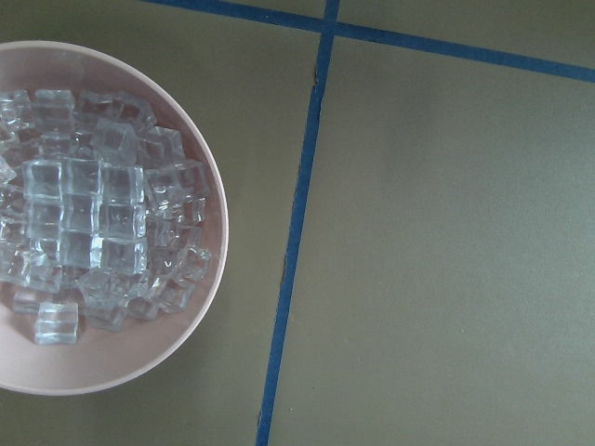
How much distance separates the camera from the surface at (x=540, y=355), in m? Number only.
0.366
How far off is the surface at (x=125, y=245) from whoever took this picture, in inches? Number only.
11.1
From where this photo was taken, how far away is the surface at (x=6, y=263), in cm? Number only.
28.6
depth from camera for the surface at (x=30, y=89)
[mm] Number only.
274
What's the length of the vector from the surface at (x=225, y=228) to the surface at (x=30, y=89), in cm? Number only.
16.0
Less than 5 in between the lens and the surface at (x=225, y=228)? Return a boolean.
false
